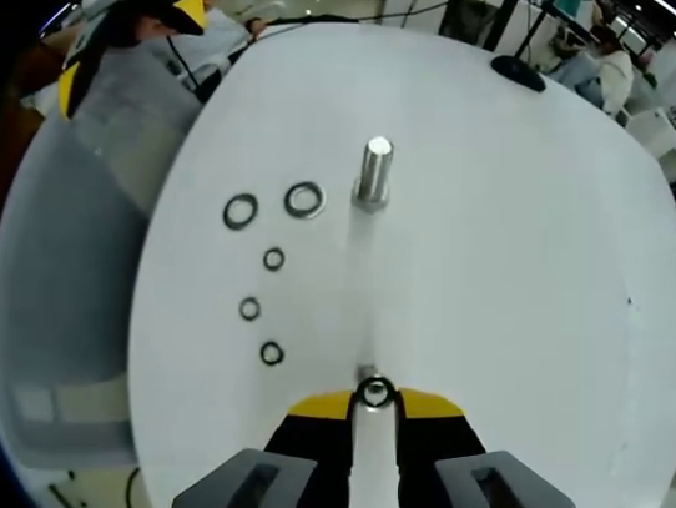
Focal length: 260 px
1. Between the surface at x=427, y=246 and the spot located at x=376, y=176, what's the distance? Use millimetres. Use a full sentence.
Taking depth into account, the surface at x=427, y=246 and the spot located at x=376, y=176 are 72 millimetres apart.
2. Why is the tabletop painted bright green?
The tabletop isn't green; it's white.
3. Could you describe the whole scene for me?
A gripper with yellow-tipped black fingers is working over a white table where metal rings and an upright bolt are set out. A translucent grey bin sits to the left, and another yellow-and-black gripper shows at the upper left. In the background there are people and what looks like a busy indoor workspace.
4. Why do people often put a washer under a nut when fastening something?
A washer spreads the pressure over a wider area and helps protect the surface underneath.
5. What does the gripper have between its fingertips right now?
It has a small dark metal ring between its yellow-tipped fingers.
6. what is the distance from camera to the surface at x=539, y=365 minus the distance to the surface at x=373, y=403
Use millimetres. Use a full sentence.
The depth offset of the surface at x=539, y=365 relative to the surface at x=373, y=403 is 51 millimetres.
